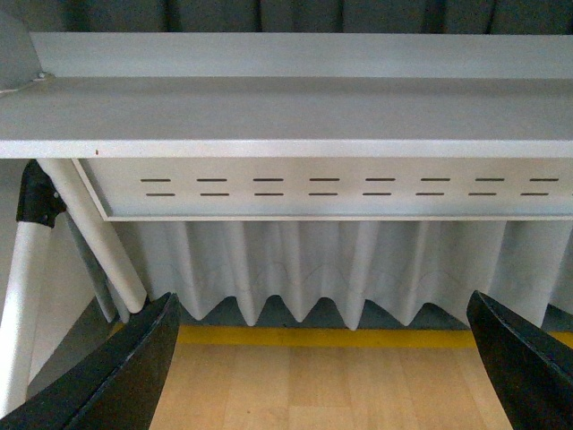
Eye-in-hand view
Quick one: depth of the surface at (70, 379)? Roughly is fine. -> Roughly 7 centimetres from the viewpoint.
Quick one: depth of the surface at (329, 389)? Roughly is fine. -> Roughly 71 centimetres from the viewpoint.
Quick one: depth of the surface at (28, 305)? Roughly is fine. -> Roughly 47 centimetres from the viewpoint.
Quick one: depth of the surface at (356, 139)? Roughly is fine. -> Roughly 37 centimetres from the viewpoint.
Quick one: depth of the surface at (476, 207)? Roughly is fine. -> Roughly 60 centimetres from the viewpoint.
